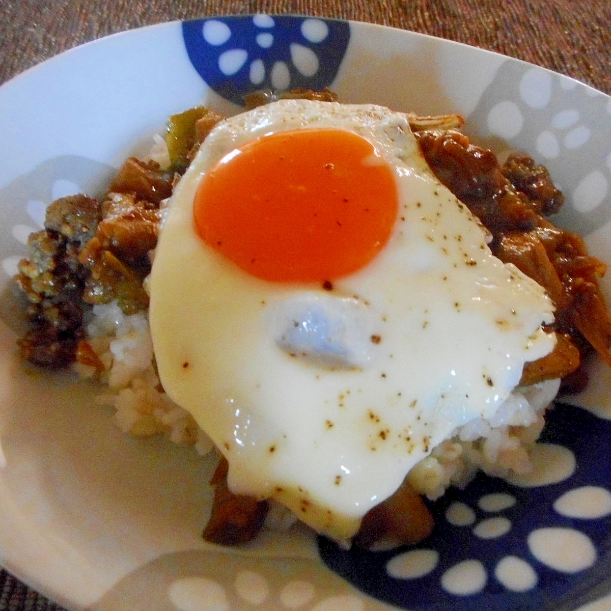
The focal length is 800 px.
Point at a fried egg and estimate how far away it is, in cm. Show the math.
Position in the image: (332, 305)
Opposite edges: (264, 107), (394, 491)
Apparent size = √((394 - 264)² + (491 - 107)²) = 405 px
True size ≈ 8.8 cm
Depth = focal length · true size / apparent size = 800 · 8.8 / 405 = 17.4 cm
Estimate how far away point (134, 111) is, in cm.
23.7
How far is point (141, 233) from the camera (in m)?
0.200
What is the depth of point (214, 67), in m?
0.249
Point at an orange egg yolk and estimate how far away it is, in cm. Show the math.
Position in the image: (299, 205)
Opposite edges: (193, 215), (397, 195)
Apparent size = √((397 - 193)² + (215 - 195)²) = 205 px
True size ≈ 4.6 cm
Depth = focal length · true size / apparent size = 800 · 4.6 / 205 = 18.0 cm
